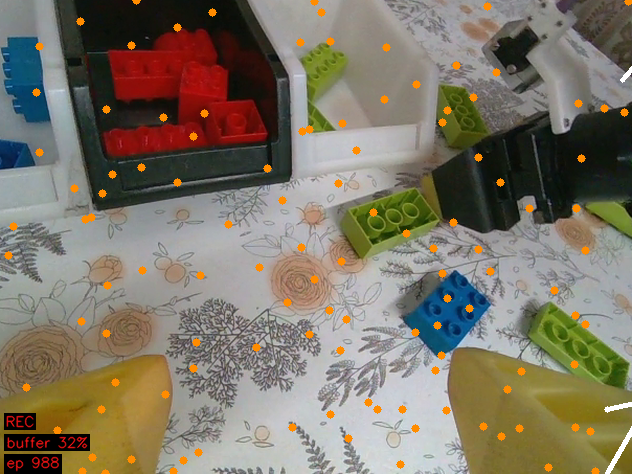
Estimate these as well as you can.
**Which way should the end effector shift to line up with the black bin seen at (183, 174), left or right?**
Left.

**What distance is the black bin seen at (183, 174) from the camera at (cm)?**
About 24.1 centimetres.

